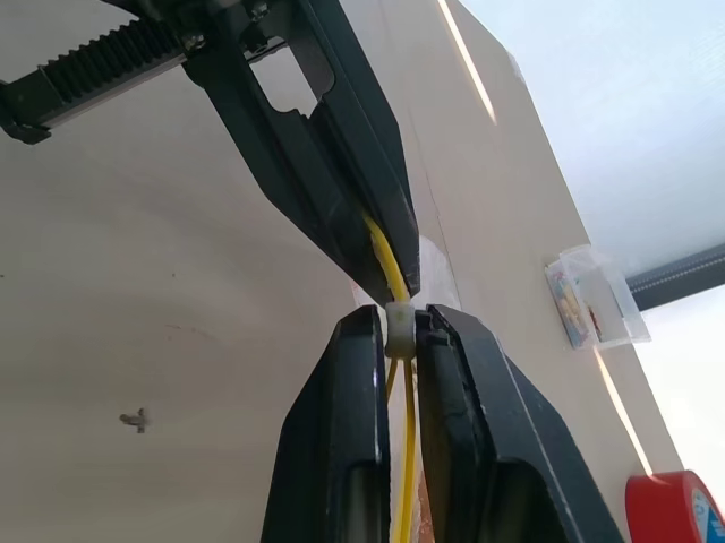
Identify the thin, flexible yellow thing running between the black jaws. a cord or cable
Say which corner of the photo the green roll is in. The roll is red, not green, and it is in the bottom right corner.
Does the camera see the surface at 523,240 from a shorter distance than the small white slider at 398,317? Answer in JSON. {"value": false}
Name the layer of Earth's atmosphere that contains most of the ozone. the stratosphere
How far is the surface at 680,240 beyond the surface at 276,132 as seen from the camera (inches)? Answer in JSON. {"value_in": 28}
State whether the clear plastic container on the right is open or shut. open
